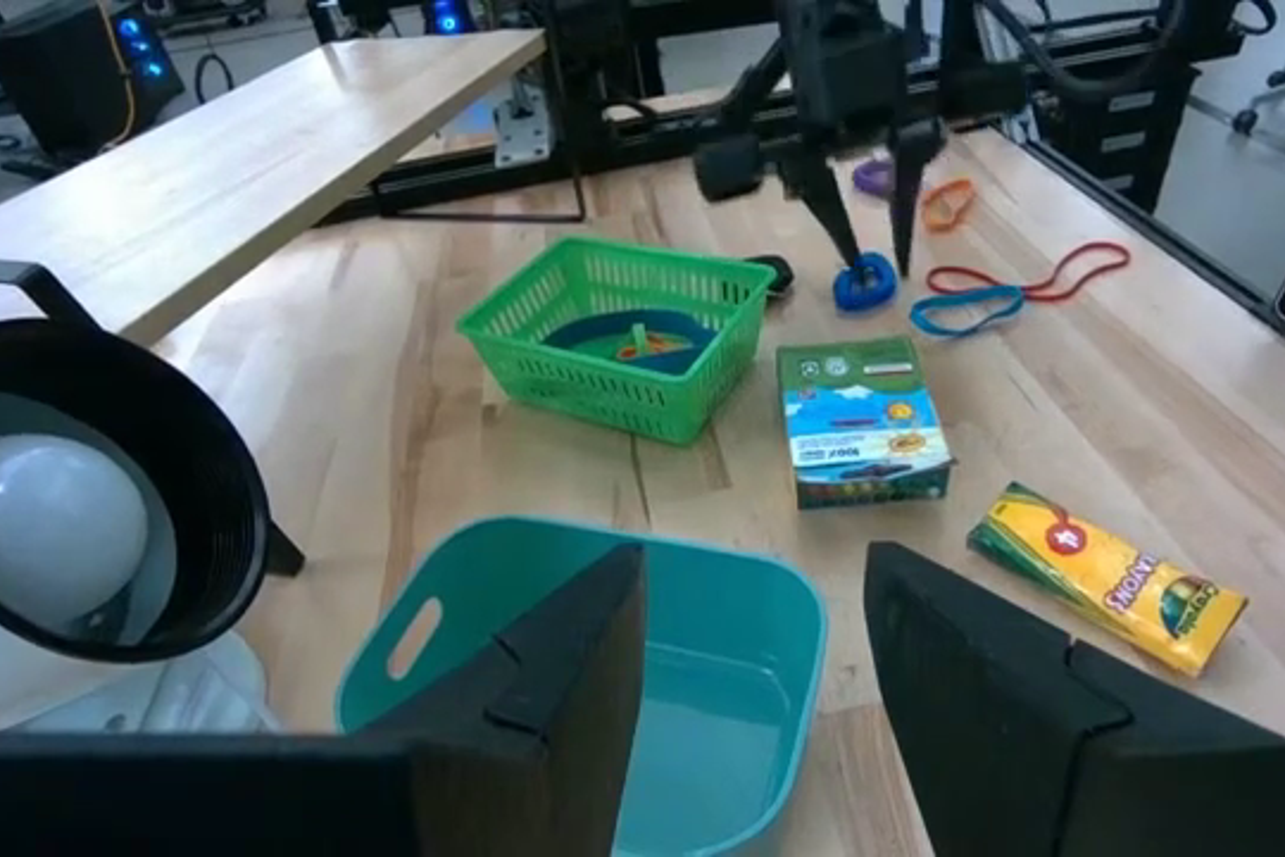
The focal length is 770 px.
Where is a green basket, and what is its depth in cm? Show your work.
Position in the image: (596, 274)
Edge pixels: (489, 296), (750, 362)
Apparent size = sqrt((750 - 489)^2 + (362 - 296)^2) = 269 px
True size ≈ 15.8 cm
Depth = focal length * true size / apparent size = 770 * 15.8 / 269 = 45.2 cm
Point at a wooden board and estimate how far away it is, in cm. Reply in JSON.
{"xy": [155, 222], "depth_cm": 36.4}
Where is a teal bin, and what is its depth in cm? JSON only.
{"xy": [734, 605], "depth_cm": 28.8}
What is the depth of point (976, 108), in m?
0.42
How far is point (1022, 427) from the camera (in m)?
0.39
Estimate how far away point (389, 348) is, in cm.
52.9
